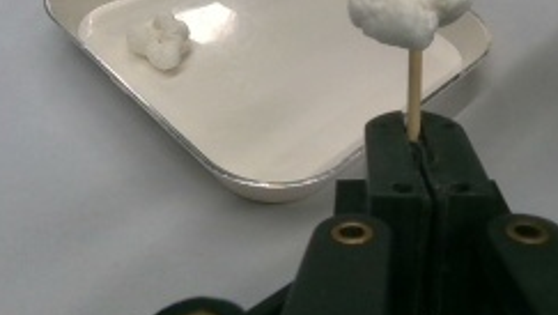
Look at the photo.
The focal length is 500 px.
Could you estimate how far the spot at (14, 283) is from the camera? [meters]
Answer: Around 0.152 m
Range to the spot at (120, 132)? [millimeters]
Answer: Around 190 mm
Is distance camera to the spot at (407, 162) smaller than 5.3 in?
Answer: Yep
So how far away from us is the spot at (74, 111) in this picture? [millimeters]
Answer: Around 195 mm
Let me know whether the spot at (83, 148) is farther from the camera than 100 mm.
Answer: Yep
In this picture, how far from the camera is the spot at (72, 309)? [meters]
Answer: Around 0.147 m
